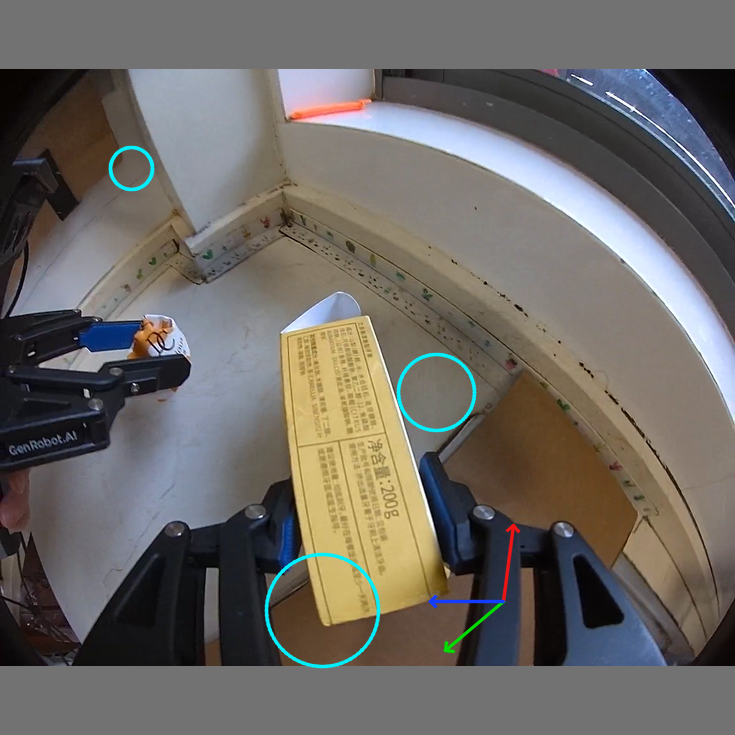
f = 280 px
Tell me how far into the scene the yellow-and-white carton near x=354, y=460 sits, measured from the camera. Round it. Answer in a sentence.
That's 9cm.

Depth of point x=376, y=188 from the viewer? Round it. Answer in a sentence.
I'd say 16cm.

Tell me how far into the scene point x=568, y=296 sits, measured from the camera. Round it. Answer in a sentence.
The depth is 12cm.

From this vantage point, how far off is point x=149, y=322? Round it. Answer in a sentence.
The camera is 12cm from point x=149, y=322.

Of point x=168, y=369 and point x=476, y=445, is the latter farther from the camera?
Yes.

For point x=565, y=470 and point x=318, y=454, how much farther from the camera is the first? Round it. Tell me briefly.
Estimated 6cm.

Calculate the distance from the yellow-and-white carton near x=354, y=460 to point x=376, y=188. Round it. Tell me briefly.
Somewhere around 18cm.

